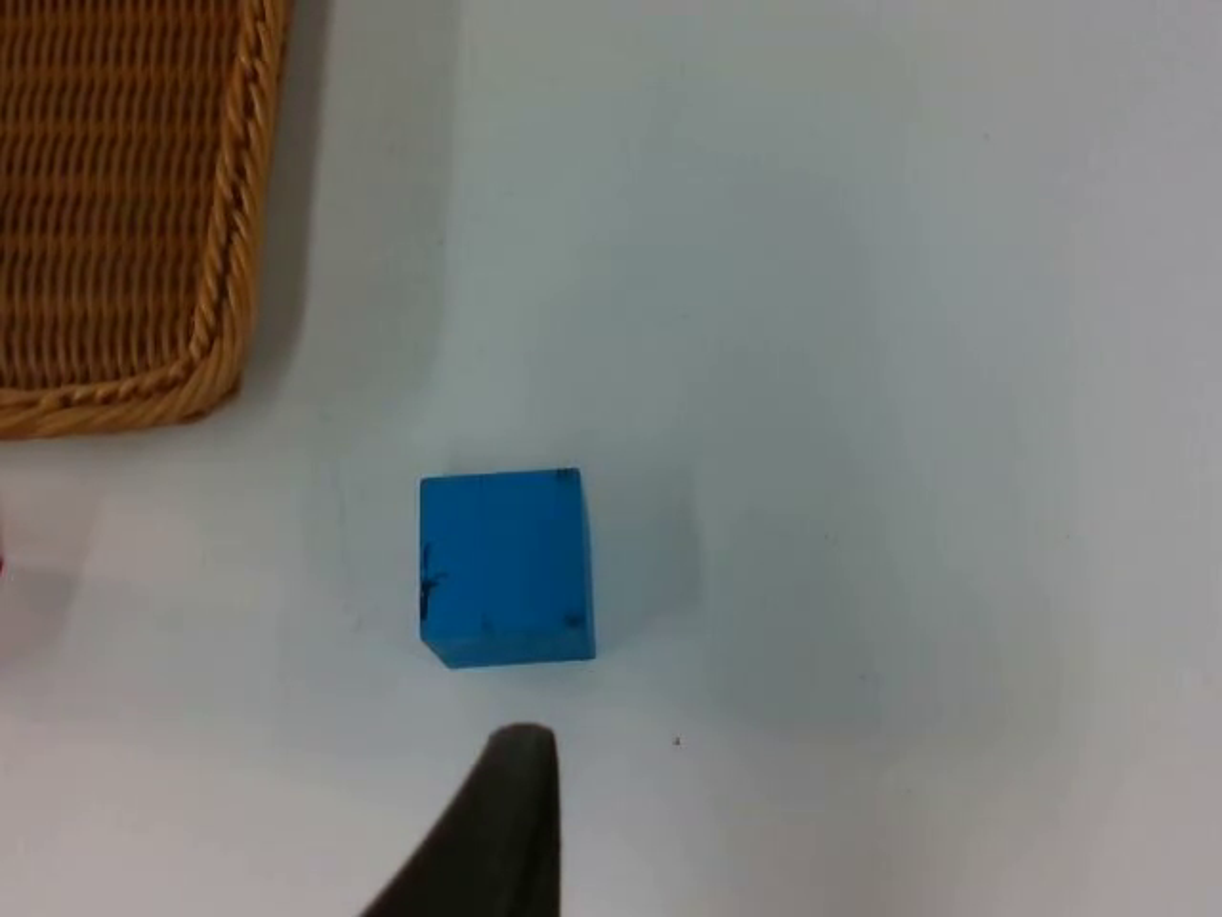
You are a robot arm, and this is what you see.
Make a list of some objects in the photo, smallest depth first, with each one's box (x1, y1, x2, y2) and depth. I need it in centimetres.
1. blue cube: [418, 468, 596, 669], 34.3 cm
2. brown wicker basket: [0, 0, 288, 437], 44.3 cm

